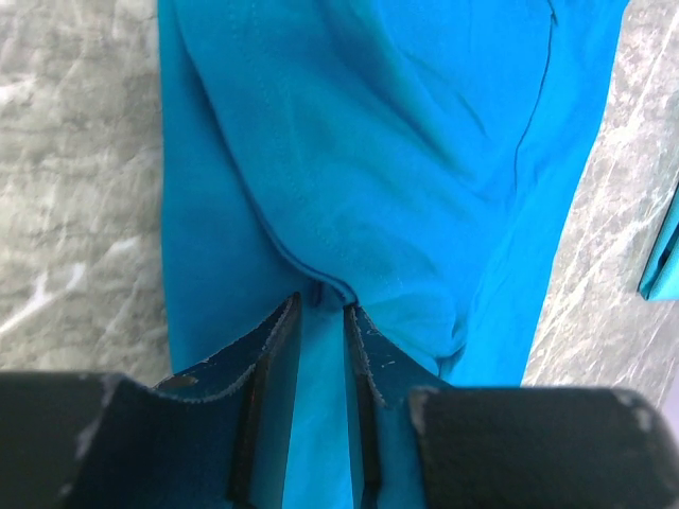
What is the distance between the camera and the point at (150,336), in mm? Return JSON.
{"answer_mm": 130}
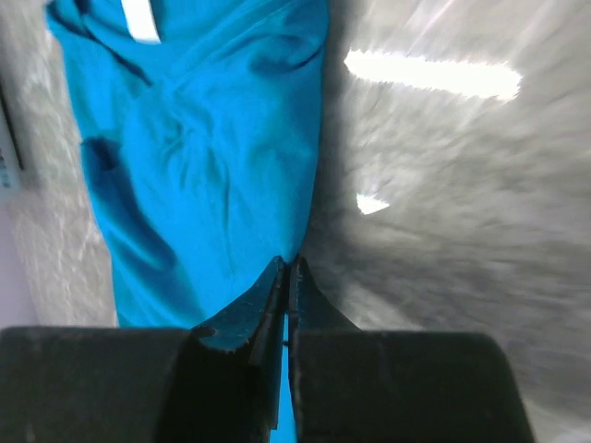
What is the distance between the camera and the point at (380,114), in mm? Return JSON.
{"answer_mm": 120}
